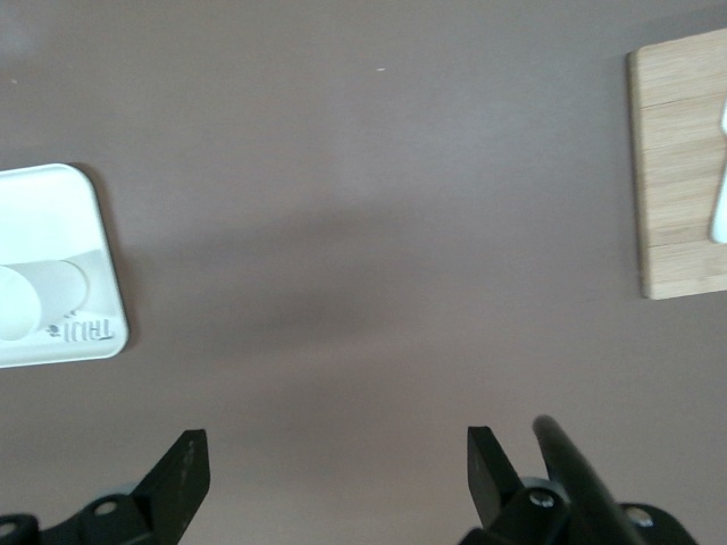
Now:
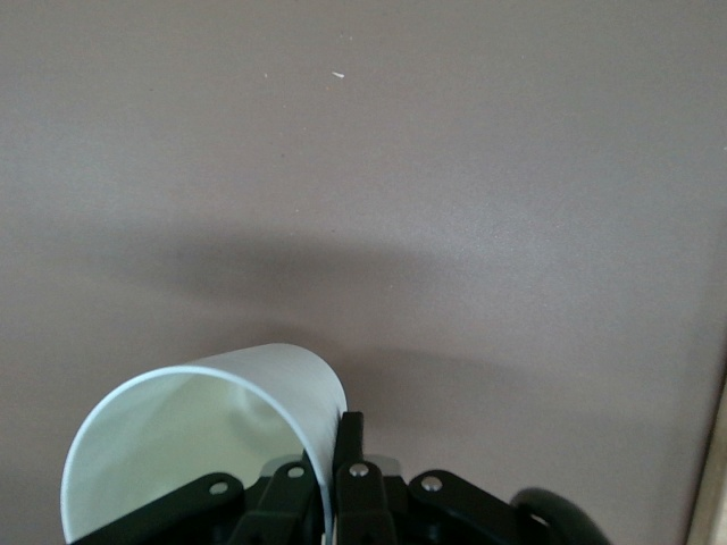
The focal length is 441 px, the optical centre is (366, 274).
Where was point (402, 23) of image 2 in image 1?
[406, 28]
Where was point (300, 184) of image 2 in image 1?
[384, 136]
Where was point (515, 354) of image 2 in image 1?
[524, 180]
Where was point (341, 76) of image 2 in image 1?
[384, 70]
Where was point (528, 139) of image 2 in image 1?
[493, 65]
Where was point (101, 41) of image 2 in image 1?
[251, 102]
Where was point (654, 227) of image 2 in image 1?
[574, 85]
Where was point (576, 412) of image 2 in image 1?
[565, 197]
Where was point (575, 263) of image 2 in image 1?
[539, 121]
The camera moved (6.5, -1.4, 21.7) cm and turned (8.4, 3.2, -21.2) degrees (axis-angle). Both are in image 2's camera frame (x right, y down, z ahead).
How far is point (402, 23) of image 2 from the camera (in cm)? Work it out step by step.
In image 1: (406, 28)
Lens distortion: small
Corrected for the turn = (406, 28) rotated by (-8.4, -3.2, 21.2) degrees = (449, 131)
Parallax in y = 131 - 23 = 108 px
Pixels from centre = 131 - 274 = -143 px
Depth = (focal length × move down - pixels from centre × move ahead) / parallax = (441 × (-1.4) - (-143) × 21.7) / 108 = (-617.4 - (-3103.1)) / 108 = 2485.7 / 108 = 23.0 cm
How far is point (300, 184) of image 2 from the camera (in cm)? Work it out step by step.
In image 1: (384, 136)
Lens distortion: small
Corrected for the turn = (384, 136) rotated by (-8.4, -3.2, 21.2) degrees = (395, 214)
Parallax in x = 395 - 300 = 95 px
Pixels from centre = 395 - 366 = 29 px
Depth = (focal length × move right - pixels from centre × move ahead) / parallax = (441 × 6.5 - 29 × 21.7) / 95 = (2866.5 - 629.3) / 95 = 2237.2 / 95 = 23.5 cm
